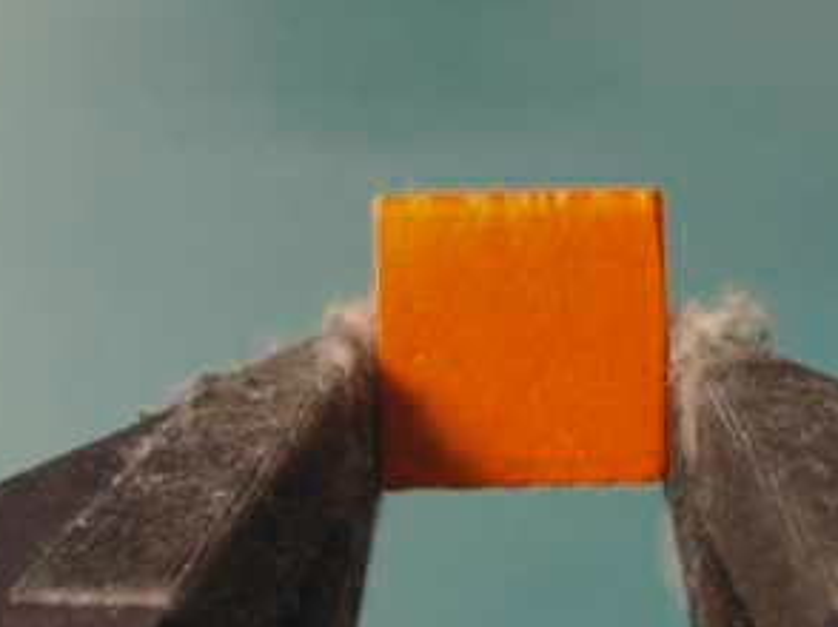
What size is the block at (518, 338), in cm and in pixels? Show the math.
True size ≈ 2.5 cm
Endpoints: (375, 342), (669, 335)
Size in the image = √((669 - 375)² + (342 - 335)²) = 294 px
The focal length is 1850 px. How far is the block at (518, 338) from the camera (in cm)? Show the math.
Distance = focal length × true size / size in the image = 1850 × 2.5 / 294 = 15.7 cm
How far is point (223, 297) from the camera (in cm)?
33.2
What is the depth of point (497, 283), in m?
0.156
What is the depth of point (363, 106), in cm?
34.8
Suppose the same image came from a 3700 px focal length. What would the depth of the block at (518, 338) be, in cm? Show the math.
Distance = focal length × true size / size in the image = 3700 × 2.5 / 294 = 31.5 cm
